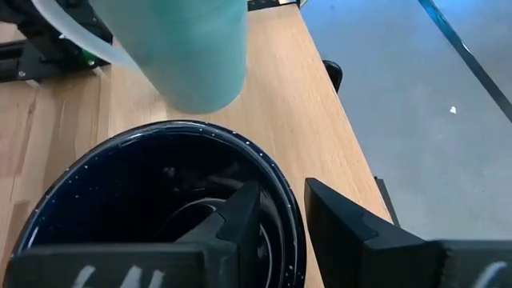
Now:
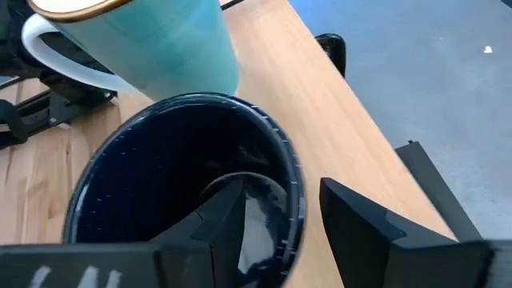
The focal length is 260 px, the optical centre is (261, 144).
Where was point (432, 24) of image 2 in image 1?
[412, 75]
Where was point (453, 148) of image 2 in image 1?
[409, 191]
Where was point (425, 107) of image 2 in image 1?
[392, 148]
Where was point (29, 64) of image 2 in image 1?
[11, 7]
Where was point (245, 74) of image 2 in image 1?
[249, 79]
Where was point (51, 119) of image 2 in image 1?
[19, 72]
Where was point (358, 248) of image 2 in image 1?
on the gripper
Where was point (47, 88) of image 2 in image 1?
[23, 38]
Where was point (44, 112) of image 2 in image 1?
[12, 62]
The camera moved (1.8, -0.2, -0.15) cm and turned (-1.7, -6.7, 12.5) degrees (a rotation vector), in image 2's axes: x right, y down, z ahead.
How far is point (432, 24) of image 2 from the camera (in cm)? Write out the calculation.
In image 1: (412, 75)
Lens distortion: small
With the camera's turn undone = (412, 75) rotated by (1.7, 6.7, -12.5) degrees = (436, 24)
Parallax in x = 436 − 432 = 4 px, too small to triangulate
Estimated depth ≈ 134.7 cm
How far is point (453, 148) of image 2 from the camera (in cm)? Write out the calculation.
In image 1: (409, 191)
Lens distortion: small
With the camera's turn undone = (409, 191) rotated by (1.7, 6.7, -12.5) degrees = (458, 147)
Parallax in x = 458 − 453 = 5 px, too small to triangulate
Estimated depth ≈ 107.4 cm
